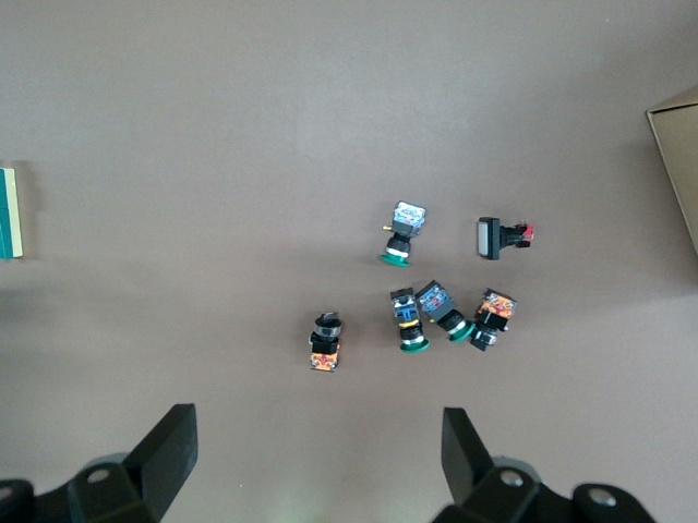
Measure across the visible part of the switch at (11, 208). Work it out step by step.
Real size ≈ 12.1 cm
Endpoints: (11, 168), (11, 258)
Size in pixels = 258 − 168 = 90 px
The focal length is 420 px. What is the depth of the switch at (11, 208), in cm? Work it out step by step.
Depth = focal length × real size / size in pixels = 420 × 12.1 / 90 = 56.5 cm
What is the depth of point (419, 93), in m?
0.507
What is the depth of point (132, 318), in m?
0.593
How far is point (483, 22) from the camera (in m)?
0.486
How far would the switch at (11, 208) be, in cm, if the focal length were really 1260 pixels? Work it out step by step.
Depth = focal length × real size / size in pixels = 1260 × 12.1 / 90 = 169.4 cm
